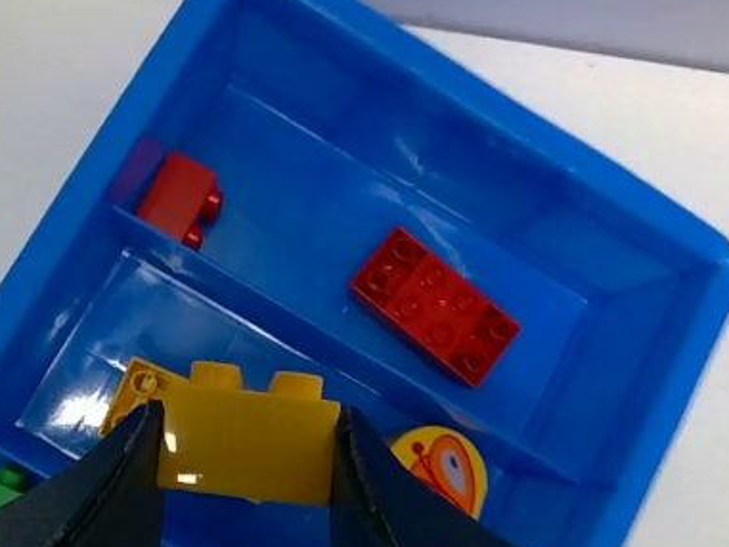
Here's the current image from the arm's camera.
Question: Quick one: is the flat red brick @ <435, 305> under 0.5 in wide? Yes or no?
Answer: No

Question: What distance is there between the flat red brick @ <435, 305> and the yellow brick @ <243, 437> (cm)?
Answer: Close to 17 cm.

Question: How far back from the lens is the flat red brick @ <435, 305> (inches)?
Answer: Maybe 11 in.

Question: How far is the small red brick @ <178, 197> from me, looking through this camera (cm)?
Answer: The small red brick @ <178, 197> sits about 27 cm away.

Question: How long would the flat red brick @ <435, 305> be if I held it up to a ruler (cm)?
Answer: I'd guess 6 cm.

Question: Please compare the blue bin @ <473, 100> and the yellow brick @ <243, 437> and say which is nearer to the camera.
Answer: The yellow brick.

